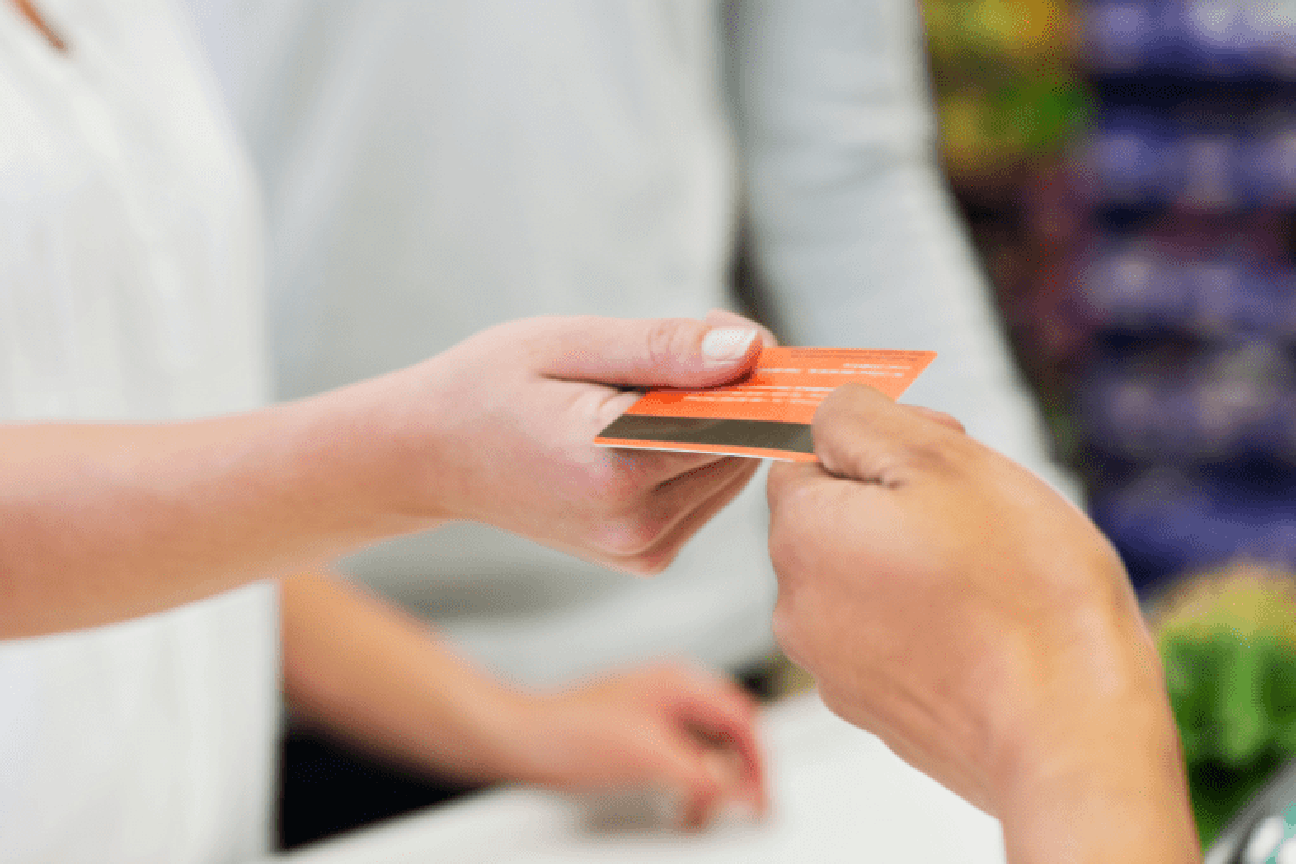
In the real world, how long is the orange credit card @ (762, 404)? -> 3.3 inches
